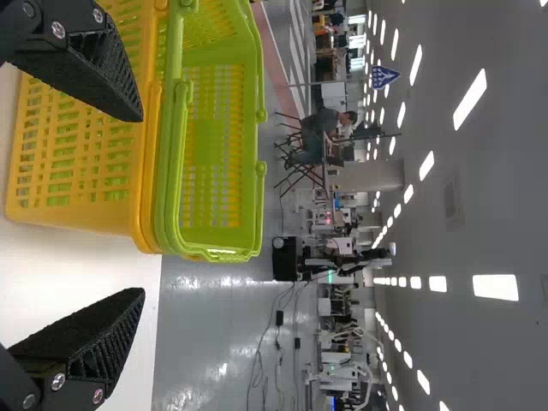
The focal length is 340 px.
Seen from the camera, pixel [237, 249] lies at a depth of 0.43 m.
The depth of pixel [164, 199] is 0.26 m.
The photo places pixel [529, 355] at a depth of 3.28 m.
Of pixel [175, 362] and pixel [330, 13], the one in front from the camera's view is pixel [175, 362].
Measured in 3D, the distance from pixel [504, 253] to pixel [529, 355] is 1.03 m.
